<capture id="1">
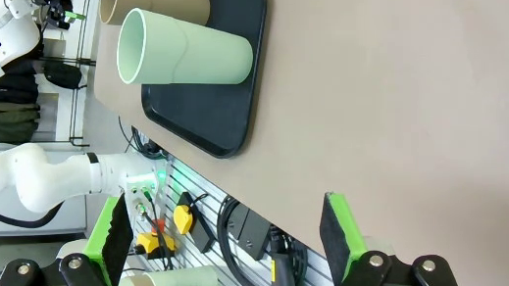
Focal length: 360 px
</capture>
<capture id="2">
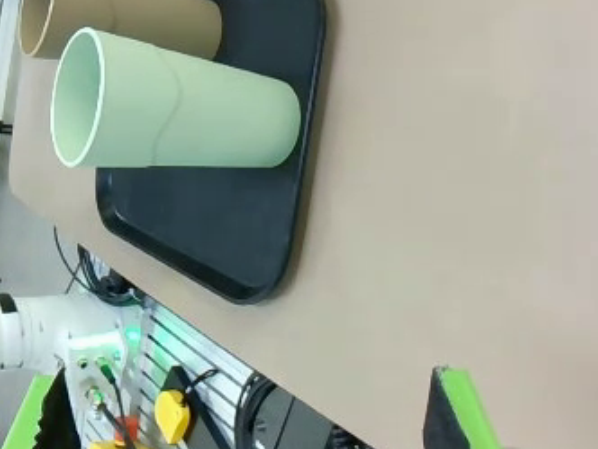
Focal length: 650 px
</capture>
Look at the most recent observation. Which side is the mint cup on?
left
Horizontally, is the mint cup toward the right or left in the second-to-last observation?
left
